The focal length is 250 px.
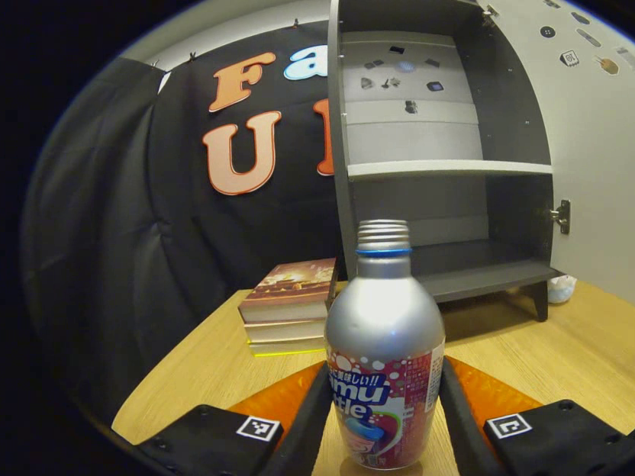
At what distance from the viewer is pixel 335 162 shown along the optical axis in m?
0.32

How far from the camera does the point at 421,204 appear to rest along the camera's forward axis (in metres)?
0.58

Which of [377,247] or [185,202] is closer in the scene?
[377,247]

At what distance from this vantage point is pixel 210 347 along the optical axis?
49.9cm

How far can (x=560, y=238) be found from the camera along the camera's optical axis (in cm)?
25.2

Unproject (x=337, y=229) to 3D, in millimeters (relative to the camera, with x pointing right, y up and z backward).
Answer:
(67, 33, -829)

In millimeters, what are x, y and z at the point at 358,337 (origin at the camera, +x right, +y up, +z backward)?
(14, -45, -91)

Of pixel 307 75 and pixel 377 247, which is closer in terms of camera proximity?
pixel 377 247

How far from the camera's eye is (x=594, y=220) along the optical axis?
170mm

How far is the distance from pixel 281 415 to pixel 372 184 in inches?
23.06

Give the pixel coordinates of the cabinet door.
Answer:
(628, 174)

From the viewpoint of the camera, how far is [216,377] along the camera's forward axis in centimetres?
37.9

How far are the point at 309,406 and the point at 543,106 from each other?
0.54m

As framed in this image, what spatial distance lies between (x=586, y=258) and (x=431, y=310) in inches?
13.39

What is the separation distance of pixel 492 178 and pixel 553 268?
318mm

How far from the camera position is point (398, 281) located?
0.331 ft

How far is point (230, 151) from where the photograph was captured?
86.2 centimetres

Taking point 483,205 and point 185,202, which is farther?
point 185,202

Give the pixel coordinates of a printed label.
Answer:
(378,410)
